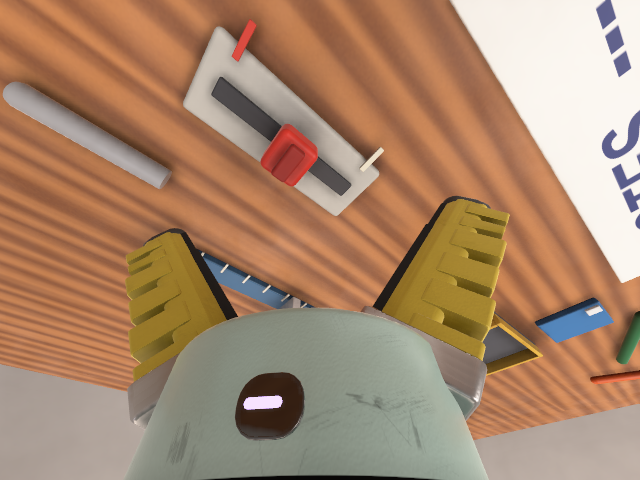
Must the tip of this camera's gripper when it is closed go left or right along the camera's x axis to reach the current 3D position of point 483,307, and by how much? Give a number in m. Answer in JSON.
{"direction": "right", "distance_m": 0.044}

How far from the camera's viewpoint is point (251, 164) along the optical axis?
18.1 cm

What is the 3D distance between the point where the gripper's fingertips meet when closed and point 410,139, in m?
0.110

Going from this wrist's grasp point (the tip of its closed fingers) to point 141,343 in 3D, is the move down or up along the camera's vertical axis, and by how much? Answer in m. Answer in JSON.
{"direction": "down", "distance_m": 0.028}

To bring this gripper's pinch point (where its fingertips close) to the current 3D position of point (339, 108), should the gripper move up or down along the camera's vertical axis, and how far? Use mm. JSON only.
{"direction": "up", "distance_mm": 85}

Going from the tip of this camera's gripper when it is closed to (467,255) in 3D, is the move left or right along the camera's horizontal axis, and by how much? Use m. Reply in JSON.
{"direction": "right", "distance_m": 0.050}

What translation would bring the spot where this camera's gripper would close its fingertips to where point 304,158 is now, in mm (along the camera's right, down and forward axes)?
(-6, -47, 23)

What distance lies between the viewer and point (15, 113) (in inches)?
6.21

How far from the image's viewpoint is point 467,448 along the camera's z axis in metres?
0.039

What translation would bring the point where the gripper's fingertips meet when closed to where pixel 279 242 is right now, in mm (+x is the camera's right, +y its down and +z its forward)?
(-35, 3, 110)

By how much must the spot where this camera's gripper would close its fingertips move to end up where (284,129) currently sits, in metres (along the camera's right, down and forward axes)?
(-0.016, -0.060, 0.015)

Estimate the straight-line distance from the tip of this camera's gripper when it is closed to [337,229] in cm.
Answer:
10.4

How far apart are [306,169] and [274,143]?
23mm

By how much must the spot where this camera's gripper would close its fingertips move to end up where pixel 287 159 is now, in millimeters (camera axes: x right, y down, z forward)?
(-15, -44, 17)

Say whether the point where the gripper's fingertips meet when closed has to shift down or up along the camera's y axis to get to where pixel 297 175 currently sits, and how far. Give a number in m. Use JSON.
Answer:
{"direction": "up", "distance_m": 0.039}

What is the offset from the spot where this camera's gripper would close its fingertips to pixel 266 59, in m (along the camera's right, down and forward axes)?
(-0.028, -0.105, 0.023)

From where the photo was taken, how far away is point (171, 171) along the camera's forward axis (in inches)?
7.06

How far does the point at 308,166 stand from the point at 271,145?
2.4 centimetres

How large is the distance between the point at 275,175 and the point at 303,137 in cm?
2.8

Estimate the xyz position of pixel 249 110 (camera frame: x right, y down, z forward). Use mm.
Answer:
(-43, -79, 147)
